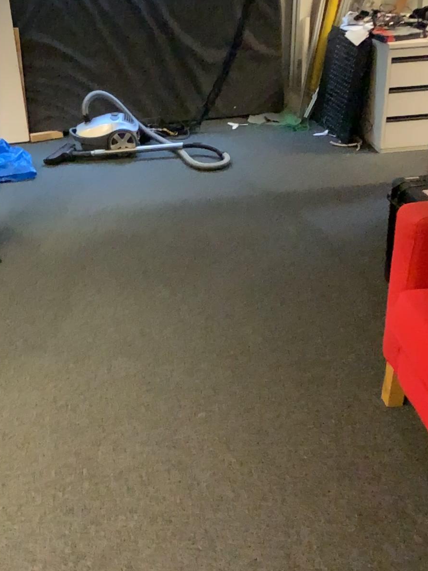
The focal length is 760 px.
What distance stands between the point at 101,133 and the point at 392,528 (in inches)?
118

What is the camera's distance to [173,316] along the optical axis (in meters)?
2.79

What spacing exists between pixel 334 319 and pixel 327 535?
0.99m

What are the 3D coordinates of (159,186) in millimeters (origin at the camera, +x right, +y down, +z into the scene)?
(-282, -504, 3888)

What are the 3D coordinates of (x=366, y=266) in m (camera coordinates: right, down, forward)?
(0.62, -0.08, 3.14)

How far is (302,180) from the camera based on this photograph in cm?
398

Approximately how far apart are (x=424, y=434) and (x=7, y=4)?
3.56m

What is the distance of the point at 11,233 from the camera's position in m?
3.41

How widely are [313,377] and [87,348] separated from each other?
76 centimetres

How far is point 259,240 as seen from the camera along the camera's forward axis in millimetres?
3335

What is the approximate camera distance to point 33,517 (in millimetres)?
1945

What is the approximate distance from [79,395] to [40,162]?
2.11 meters

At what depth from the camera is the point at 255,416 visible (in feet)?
7.54

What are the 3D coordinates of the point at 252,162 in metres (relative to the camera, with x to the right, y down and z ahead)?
(0.21, -0.68, 4.21)

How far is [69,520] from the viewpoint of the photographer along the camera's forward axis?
6.36 feet

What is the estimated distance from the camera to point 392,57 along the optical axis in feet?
13.5

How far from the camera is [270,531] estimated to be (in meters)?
1.92
